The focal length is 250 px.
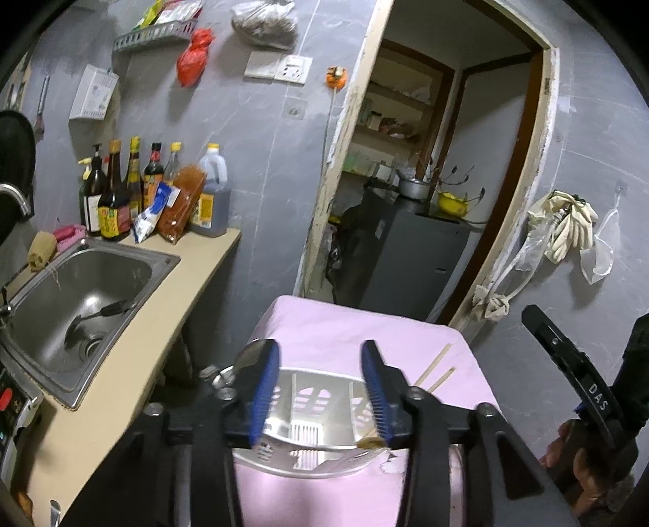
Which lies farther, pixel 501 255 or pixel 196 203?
pixel 501 255

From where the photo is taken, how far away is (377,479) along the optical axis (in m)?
0.238

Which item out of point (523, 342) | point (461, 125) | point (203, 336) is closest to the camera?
point (523, 342)

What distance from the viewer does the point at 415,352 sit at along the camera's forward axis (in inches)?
18.09

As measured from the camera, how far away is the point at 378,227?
3.999 ft

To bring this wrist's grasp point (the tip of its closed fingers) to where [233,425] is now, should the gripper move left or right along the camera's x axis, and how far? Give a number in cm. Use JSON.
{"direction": "left", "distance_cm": 2.7}

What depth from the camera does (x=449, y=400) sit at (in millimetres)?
372

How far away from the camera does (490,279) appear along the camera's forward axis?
2.676 feet

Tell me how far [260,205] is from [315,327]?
425mm

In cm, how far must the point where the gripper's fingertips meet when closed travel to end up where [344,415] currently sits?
16.8

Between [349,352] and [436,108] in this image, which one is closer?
[349,352]

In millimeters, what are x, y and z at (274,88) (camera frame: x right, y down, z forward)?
(-122, -516, 510)

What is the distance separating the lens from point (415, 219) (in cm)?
109.4

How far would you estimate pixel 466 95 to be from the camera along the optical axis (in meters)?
1.200

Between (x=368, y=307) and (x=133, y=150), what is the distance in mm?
1295

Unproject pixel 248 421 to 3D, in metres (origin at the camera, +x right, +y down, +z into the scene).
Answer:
(-0.023, 0.043, 0.067)

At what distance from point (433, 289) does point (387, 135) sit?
4.103ft

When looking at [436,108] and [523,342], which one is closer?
[523,342]

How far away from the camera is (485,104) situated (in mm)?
1007

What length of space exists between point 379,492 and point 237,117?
2.748 feet

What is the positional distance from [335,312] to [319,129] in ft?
1.579

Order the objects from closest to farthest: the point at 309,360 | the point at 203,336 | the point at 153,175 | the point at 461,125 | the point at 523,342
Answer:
the point at 309,360 → the point at 153,175 → the point at 523,342 → the point at 203,336 → the point at 461,125

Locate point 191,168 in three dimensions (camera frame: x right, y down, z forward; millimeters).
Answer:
(-344, -304, 552)

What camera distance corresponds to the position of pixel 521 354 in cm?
69.9

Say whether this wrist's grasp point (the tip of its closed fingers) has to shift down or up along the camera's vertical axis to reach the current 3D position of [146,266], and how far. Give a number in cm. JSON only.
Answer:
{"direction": "up", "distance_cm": 7.1}

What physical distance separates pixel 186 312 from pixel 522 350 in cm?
106.9

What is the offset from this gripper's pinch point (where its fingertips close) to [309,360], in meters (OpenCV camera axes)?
(-0.017, 0.086, 0.243)
